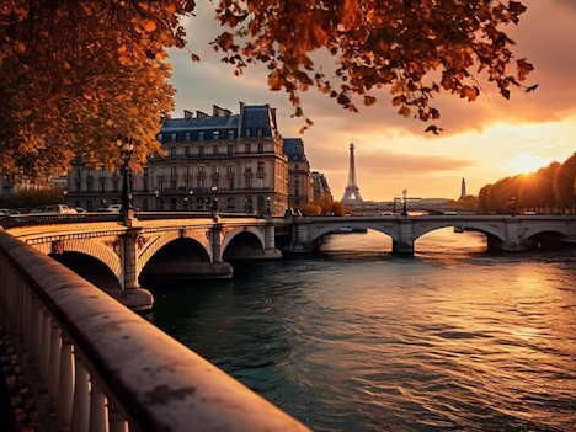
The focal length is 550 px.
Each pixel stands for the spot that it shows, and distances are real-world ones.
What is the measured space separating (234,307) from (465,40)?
2686 cm

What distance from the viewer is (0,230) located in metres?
9.99

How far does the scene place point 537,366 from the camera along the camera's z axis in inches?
741

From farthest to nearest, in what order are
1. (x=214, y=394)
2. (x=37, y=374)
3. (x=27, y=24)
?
1. (x=27, y=24)
2. (x=37, y=374)
3. (x=214, y=394)

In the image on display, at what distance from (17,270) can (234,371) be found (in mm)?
14575

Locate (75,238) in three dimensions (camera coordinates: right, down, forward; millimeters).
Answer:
(-8209, 859, 21690)

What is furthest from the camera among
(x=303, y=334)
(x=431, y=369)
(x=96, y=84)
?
(x=303, y=334)

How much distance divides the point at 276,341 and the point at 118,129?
1041 cm

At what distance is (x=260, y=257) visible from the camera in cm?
5693

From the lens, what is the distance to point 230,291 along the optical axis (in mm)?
36605

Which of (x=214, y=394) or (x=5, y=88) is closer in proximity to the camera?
(x=214, y=394)

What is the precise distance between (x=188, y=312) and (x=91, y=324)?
92.5 ft

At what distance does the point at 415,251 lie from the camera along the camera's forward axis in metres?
67.8

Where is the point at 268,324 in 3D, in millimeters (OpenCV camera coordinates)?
(-888, 5091, 26040)

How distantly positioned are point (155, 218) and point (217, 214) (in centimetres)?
767

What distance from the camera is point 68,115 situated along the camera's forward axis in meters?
19.4

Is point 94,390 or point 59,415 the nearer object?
point 94,390

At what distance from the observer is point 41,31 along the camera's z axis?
9.89 meters

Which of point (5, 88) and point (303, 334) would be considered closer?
point (5, 88)

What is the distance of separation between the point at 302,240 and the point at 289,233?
2.97 m

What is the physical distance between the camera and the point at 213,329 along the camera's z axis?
2548cm

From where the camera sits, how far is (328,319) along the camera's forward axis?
87.3 ft

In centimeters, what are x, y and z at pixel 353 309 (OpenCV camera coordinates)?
(346, 491, 2892)
